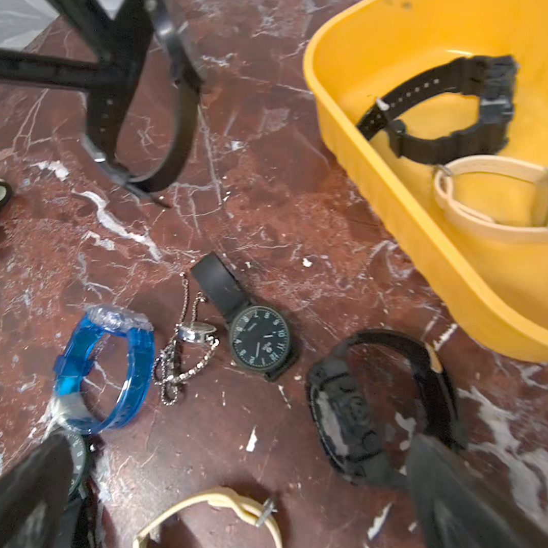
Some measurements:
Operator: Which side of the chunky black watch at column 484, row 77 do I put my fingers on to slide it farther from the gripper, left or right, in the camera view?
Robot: left
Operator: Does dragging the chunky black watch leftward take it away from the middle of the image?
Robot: no
